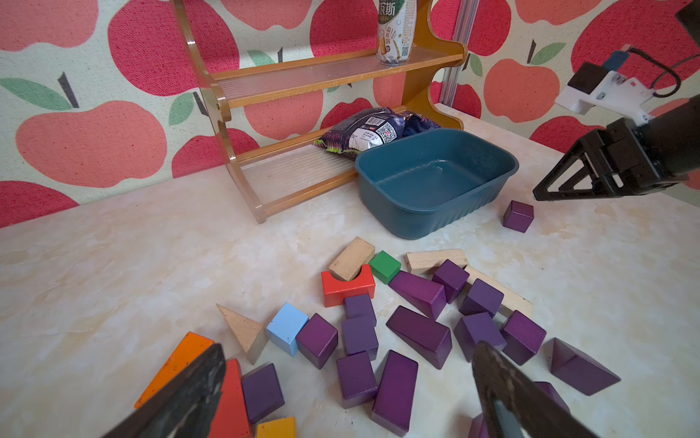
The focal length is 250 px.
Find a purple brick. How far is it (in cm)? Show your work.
Location: (392, 406)
Edges: (378, 388), (413, 398)
Size in pixels = sqrt((413 - 378)^2 + (398 - 388)^2) = 36 px
Actual size: about 2.9 cm
Depth = focal length * actual size / size in pixels = 250 * 2.9 / 36 = 20.1 cm
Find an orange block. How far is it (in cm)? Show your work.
Location: (339, 289)
Edges: (323, 289), (374, 281)
Size in pixels = sqrt((374 - 323)^2 + (289 - 281)^2) = 52 px
Actual size: about 5.7 cm
Depth = focal length * actual size / size in pixels = 250 * 5.7 / 52 = 27.4 cm
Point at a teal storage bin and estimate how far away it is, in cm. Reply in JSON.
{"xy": [428, 177], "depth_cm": 45.4}
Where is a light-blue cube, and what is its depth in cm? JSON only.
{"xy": [288, 323], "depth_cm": 23.7}
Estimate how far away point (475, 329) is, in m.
0.234
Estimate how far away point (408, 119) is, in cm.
45.9
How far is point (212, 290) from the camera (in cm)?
29.7
